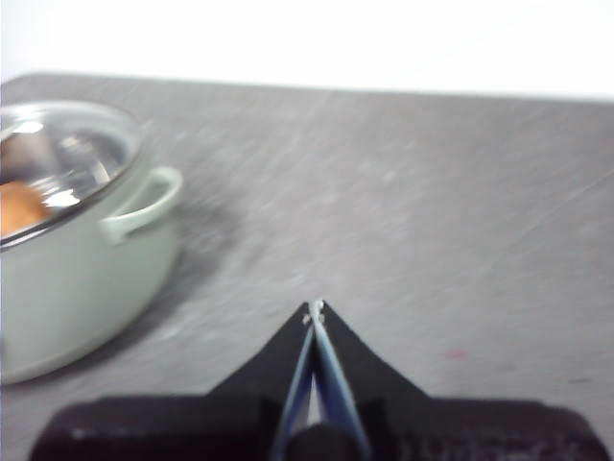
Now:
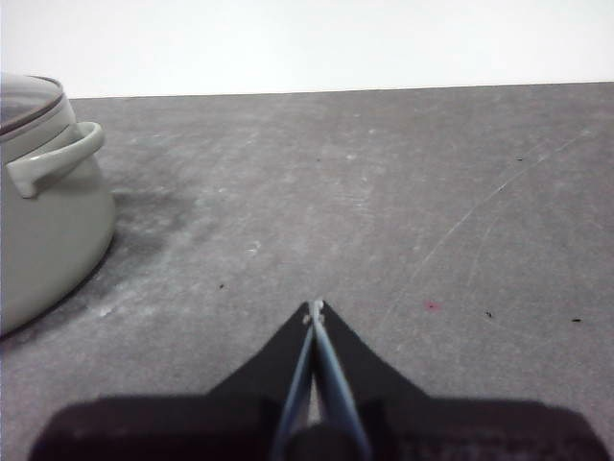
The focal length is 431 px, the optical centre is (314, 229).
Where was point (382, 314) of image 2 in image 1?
[416, 358]
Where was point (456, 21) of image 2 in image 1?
[503, 30]
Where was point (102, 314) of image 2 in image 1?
[171, 334]
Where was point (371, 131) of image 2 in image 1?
[409, 145]
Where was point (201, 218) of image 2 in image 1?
[251, 237]
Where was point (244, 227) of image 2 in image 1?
[290, 250]
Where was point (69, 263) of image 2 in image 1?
[145, 291]
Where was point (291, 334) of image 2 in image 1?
on the gripper
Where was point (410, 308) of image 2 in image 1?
[441, 355]
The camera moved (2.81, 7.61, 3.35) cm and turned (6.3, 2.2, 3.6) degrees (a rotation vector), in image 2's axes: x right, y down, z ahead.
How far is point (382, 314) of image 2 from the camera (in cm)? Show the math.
In image 1: (416, 358)
Lens distortion: small
Corrected for the turn = (416, 358) rotated by (-6.3, -2.2, -3.6) degrees = (412, 404)
Shift in y = 404 - 314 = 90 px
Pixels from centre = 404 - 229 = 175 px
Depth = (focal length × move down - pixels from centre × move ahead) / shift = (431 × 7.61 - 175 × 3.35) / 90 = (3279.91 - 586.25) / 90 = 2693.66 / 90 = 29.9 cm
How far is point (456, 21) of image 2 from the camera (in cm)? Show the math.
In image 1: (503, 30)
Lens distortion: small
Corrected for the turn = (503, 30) rotated by (-6.3, -2.2, -3.6) degrees = (465, 77)
Shift in y = 77 - 21 = 56 px
Pixels from centre = 77 - 229 = -152 px
Depth = (focal length × move down - pixels from centre × move ahead) / shift = (431 × 7.61 - (-152) × 3.35) / 56 = (3279.91 - (-509.2)) / 56 = 3789.11 / 56 = 67.7 cm
